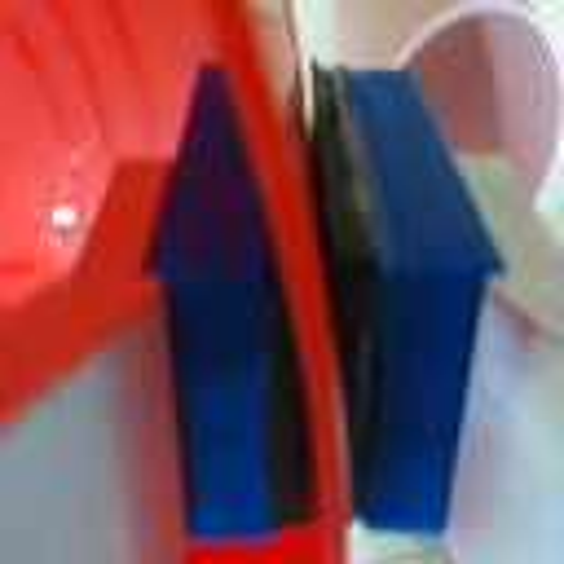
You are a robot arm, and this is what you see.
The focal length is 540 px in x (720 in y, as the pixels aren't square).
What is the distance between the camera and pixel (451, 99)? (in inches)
11.3 inches.
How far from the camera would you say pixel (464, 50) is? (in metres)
0.279 metres.
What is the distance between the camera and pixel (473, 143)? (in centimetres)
26.8 centimetres.
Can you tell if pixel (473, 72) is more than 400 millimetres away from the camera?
Nope.
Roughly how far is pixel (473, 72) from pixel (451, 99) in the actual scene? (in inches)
0.6 inches.
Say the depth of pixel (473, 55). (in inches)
10.8 inches.
